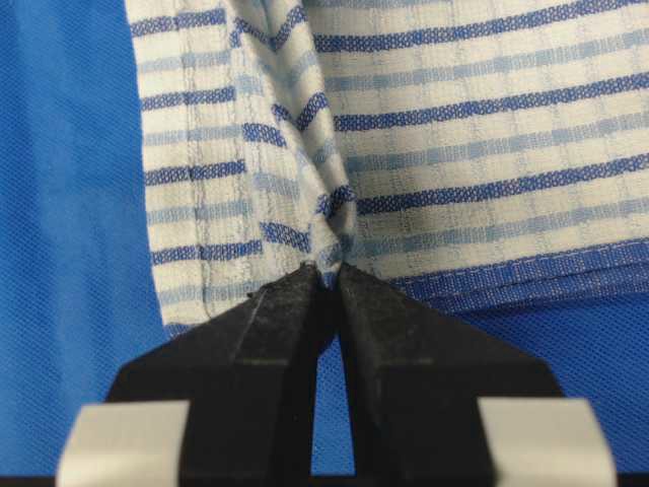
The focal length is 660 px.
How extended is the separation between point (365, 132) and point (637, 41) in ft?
0.28

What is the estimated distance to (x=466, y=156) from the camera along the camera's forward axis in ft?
0.64

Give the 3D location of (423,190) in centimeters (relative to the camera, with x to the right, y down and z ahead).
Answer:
(3.0, -1.8, 19.3)

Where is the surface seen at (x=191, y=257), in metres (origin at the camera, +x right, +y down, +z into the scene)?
(-0.038, 0.001, 0.191)

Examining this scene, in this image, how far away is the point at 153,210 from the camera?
19.4 centimetres

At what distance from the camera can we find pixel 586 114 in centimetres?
19.4

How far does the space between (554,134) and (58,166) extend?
6.15 inches

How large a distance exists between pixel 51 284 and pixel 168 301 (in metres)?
0.05

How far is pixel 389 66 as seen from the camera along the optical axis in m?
0.20

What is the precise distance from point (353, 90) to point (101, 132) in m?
0.08

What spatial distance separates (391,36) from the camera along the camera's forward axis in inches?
7.79

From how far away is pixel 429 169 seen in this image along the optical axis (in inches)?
7.63

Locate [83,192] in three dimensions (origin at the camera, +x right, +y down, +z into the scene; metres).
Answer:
(-0.077, -0.020, 0.213)

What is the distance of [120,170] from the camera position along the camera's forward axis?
0.21m

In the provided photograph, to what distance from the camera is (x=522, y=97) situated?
7.70 inches

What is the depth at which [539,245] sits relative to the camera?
19.1 centimetres

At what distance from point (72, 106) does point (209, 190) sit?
63 millimetres

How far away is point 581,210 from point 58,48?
0.17 metres
